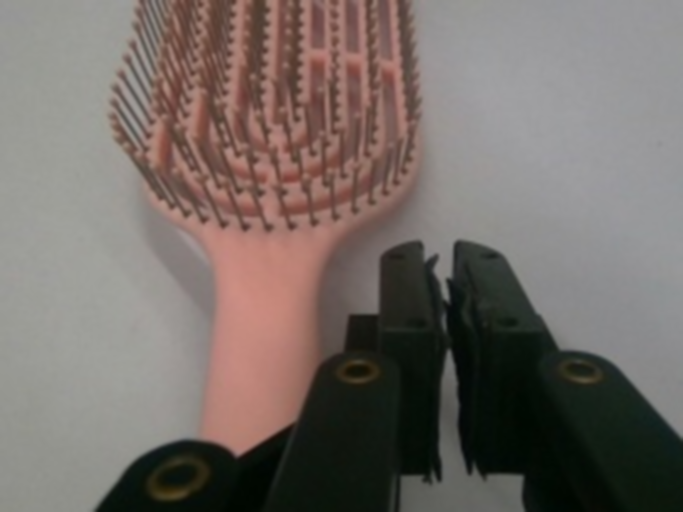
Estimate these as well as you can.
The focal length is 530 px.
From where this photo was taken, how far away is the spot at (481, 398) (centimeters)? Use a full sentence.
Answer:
The distance from the camera to the spot at (481, 398) is 6.9 centimeters.
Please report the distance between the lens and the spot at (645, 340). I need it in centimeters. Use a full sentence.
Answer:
From where the picture was taken, the spot at (645, 340) is about 12.4 centimeters away.
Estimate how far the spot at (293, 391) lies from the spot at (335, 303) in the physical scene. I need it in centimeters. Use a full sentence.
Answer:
The 3D distance between the spot at (335, 303) and the spot at (293, 391) comes to 3.8 centimeters.
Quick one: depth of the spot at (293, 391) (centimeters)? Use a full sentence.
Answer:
The spot at (293, 391) lies at roughly 8.9 centimeters from the camera.
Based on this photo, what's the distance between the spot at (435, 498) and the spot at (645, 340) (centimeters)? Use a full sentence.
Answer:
The real-world distance between the spot at (435, 498) and the spot at (645, 340) is approximately 6.4 centimeters.
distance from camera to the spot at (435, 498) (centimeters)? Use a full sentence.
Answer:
The scene depth at the spot at (435, 498) is 11.3 centimeters.
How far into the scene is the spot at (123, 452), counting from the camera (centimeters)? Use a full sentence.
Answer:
The distance from the camera to the spot at (123, 452) is 11.9 centimeters.
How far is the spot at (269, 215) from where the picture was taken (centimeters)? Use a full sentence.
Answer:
The distance from the camera to the spot at (269, 215) is 12.1 centimeters.
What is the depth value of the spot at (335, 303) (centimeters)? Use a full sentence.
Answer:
The distance between the lens and the spot at (335, 303) is 12.4 centimeters.
